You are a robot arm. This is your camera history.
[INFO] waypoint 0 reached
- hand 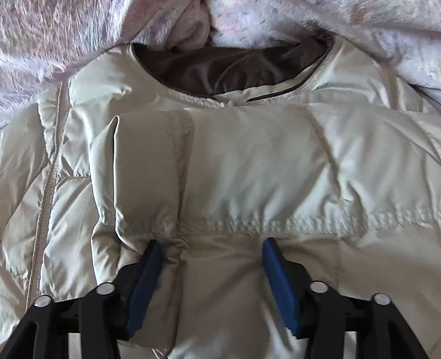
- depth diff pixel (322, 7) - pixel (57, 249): 3.5 cm
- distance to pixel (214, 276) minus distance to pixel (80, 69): -8.6 cm
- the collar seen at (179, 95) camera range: 17.4 cm
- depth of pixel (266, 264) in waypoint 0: 10.1 cm
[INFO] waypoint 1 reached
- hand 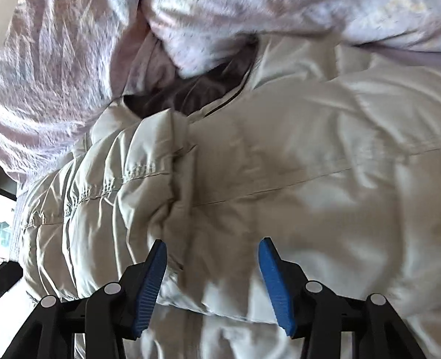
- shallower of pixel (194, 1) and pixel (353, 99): pixel (353, 99)
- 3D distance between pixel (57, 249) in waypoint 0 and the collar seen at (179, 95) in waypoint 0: 14.8 cm
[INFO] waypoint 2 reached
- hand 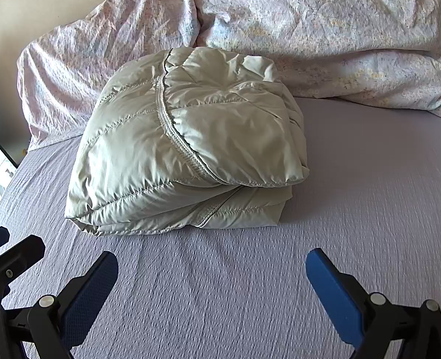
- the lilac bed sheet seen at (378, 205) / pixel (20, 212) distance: 65.1 cm
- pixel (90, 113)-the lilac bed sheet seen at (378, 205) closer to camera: the lilac bed sheet seen at (378, 205)
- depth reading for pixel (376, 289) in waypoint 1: 9.3 cm
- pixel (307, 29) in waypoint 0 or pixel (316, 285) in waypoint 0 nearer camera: pixel (316, 285) in waypoint 0
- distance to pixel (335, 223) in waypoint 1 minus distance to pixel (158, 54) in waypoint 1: -14.5 cm
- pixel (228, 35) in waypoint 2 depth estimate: 35.2 cm
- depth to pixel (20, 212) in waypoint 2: 35.1 cm
